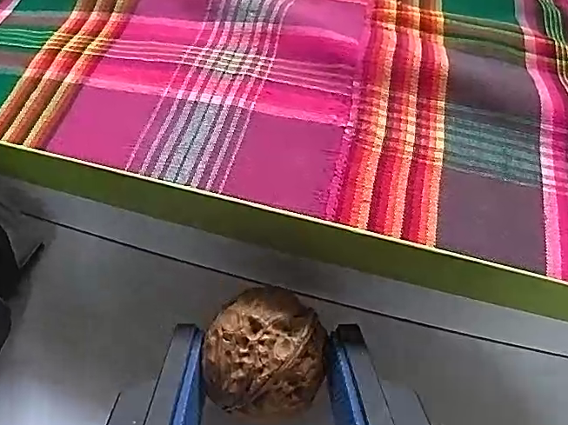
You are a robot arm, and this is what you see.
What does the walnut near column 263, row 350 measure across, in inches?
My estimate is 1.1 inches.
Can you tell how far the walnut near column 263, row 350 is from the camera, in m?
Around 0.107 metres.
